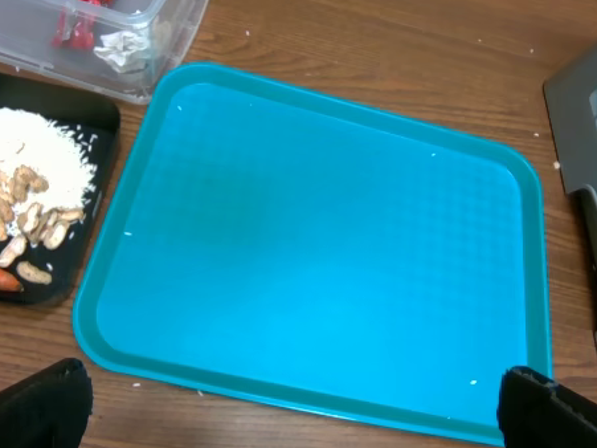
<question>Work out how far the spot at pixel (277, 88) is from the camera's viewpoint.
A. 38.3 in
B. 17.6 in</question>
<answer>B</answer>
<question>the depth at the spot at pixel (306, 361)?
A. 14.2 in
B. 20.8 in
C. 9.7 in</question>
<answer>A</answer>
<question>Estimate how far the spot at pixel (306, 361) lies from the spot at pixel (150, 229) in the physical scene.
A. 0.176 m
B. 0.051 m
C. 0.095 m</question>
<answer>A</answer>
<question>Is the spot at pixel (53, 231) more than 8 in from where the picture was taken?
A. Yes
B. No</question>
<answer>A</answer>
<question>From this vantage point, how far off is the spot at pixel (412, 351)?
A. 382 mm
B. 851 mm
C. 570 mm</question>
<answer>A</answer>
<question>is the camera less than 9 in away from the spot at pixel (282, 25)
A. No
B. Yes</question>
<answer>A</answer>
